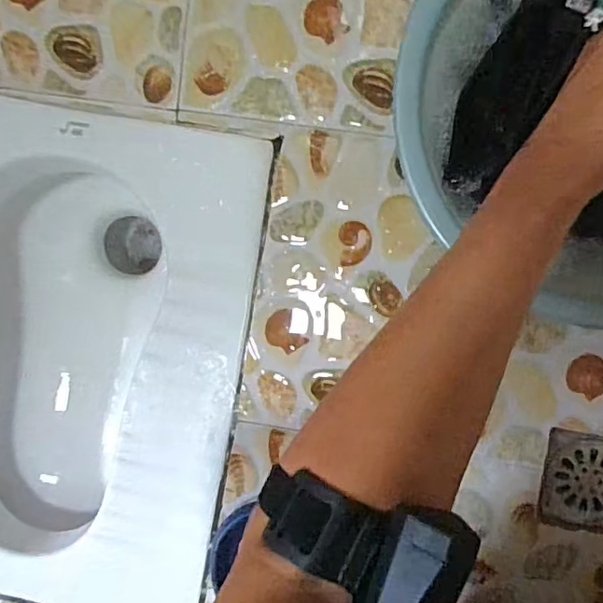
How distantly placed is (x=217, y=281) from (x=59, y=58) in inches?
10.61

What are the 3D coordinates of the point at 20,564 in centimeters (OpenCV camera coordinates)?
(-30.4, 28.9, 62.6)

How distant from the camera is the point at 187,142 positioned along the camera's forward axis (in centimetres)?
56.9

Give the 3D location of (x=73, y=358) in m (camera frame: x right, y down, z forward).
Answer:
(-0.292, 0.077, 0.750)

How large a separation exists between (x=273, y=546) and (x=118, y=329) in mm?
597

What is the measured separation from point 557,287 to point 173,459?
16.36 inches

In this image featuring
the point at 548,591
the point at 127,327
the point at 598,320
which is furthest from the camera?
the point at 127,327

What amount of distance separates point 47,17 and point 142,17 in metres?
0.096

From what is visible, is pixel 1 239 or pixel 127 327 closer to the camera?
pixel 1 239

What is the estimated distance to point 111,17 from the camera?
0.582 metres

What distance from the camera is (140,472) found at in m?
0.602

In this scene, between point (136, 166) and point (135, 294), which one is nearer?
point (136, 166)

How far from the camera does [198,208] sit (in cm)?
56.9

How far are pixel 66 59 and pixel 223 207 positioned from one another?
0.212m

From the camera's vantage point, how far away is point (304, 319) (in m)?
0.559

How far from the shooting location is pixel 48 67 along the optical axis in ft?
1.948

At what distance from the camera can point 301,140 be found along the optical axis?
0.553 meters

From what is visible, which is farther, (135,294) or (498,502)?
(135,294)

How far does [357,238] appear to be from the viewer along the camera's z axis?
0.547 meters

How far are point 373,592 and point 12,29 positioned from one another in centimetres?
62.2

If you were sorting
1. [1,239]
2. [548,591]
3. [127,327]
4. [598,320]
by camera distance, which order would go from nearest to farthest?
1. [598,320]
2. [548,591]
3. [1,239]
4. [127,327]

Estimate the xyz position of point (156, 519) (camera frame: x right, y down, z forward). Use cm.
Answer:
(-15.1, 23.1, 59.3)

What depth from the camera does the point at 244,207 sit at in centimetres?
56.5
